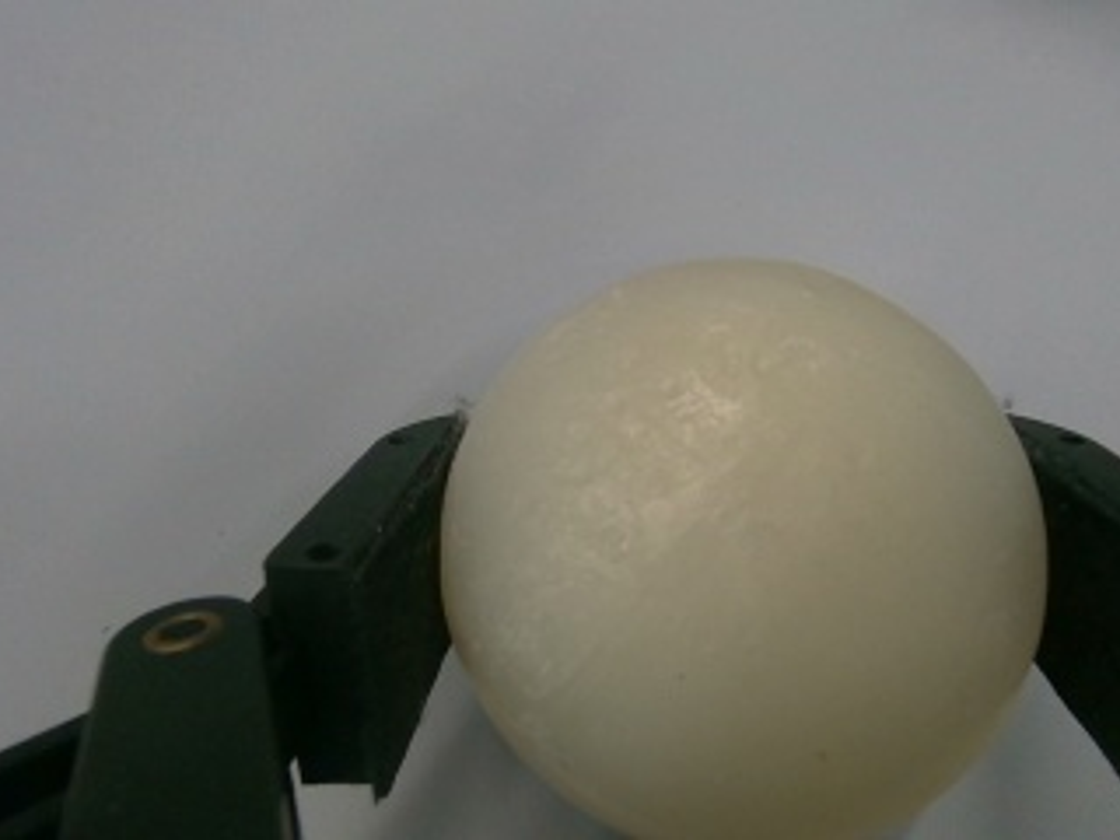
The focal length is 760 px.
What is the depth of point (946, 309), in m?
0.13
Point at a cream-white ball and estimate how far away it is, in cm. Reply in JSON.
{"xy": [743, 533], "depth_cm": 7.0}
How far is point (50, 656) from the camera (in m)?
0.11
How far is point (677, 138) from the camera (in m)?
0.15
